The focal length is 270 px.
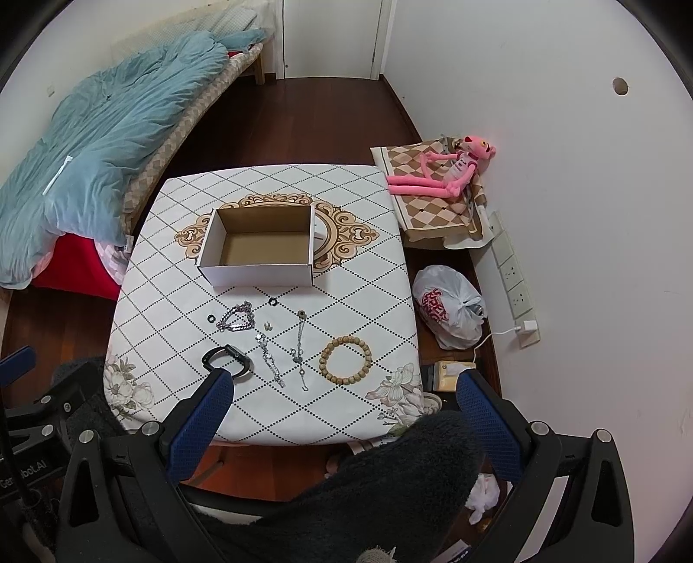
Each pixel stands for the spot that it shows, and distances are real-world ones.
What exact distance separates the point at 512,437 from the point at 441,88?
141.2 centimetres

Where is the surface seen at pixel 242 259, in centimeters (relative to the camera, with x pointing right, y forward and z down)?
(-18.3, 45.5, -6.4)

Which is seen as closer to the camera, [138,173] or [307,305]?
[307,305]

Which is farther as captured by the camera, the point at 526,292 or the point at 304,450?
the point at 304,450

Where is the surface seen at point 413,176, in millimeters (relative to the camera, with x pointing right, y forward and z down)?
(252, 884, -428)

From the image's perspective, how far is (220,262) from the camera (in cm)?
44.7

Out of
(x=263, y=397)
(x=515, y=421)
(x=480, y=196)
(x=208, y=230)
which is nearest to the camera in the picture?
(x=515, y=421)

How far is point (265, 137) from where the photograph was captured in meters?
1.338

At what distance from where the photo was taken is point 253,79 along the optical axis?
5.723 ft

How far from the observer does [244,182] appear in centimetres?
54.3

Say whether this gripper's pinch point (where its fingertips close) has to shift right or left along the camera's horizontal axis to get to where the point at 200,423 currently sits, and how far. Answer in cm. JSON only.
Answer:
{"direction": "left", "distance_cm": 5.1}

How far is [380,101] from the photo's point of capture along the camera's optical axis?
5.460ft

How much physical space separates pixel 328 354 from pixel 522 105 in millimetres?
844

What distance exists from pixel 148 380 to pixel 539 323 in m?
0.898

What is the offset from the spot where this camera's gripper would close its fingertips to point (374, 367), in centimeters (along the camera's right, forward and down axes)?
(4.5, 26.5, 7.5)

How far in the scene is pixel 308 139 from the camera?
1342 mm

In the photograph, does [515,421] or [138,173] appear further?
[138,173]

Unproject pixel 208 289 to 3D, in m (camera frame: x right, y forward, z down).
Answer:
(-0.237, 0.427, -0.008)

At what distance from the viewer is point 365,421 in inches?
14.08

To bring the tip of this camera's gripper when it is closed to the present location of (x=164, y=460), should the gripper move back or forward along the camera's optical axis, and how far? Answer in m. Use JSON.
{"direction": "back", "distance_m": 0.075}

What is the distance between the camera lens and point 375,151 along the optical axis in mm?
972

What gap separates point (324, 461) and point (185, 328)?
578 millimetres

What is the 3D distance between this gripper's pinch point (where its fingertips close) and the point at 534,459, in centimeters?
9.6

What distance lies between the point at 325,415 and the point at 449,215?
0.763 metres

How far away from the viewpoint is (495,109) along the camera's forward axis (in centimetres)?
62.1

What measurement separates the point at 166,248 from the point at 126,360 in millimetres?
239

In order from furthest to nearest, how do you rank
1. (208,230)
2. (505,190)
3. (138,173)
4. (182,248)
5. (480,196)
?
(480,196) → (505,190) → (138,173) → (182,248) → (208,230)
